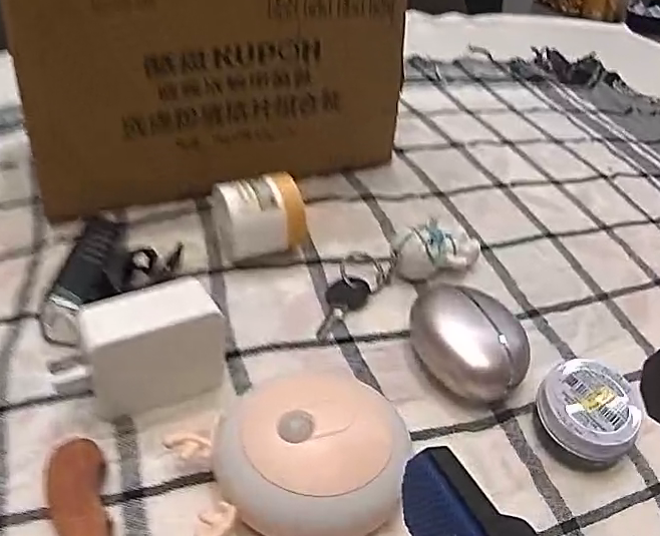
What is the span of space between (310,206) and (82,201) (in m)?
0.14

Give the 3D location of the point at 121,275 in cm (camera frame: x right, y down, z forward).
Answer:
(-9.9, 0.3, 28.3)

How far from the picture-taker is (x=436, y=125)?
491 mm

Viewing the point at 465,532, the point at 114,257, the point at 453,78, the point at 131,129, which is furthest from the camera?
the point at 453,78

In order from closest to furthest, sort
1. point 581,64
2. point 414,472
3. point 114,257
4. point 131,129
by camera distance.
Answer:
1. point 414,472
2. point 114,257
3. point 131,129
4. point 581,64

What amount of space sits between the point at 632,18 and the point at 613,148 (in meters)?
2.64

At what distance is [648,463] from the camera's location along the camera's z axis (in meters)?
0.24

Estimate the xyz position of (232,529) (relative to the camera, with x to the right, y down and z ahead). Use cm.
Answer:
(-3.1, 9.2, 20.2)

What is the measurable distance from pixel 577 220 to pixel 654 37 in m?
2.85

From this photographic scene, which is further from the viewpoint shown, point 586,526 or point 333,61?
point 333,61

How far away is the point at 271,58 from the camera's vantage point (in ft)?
1.08

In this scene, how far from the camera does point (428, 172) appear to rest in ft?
1.38

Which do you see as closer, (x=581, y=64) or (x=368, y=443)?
(x=368, y=443)

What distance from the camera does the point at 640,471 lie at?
0.777 ft

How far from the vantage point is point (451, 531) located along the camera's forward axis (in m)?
0.10

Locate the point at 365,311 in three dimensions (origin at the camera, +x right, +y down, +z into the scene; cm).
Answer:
(1.8, 2.1, 30.3)

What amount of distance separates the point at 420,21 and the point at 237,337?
0.63 meters

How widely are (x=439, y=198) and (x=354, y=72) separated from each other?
9.6 cm

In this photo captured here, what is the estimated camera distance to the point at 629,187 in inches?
17.42

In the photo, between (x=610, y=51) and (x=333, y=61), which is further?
(x=610, y=51)

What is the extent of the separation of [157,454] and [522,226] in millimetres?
262

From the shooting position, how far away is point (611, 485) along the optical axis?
231mm

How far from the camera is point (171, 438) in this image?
8.94 inches
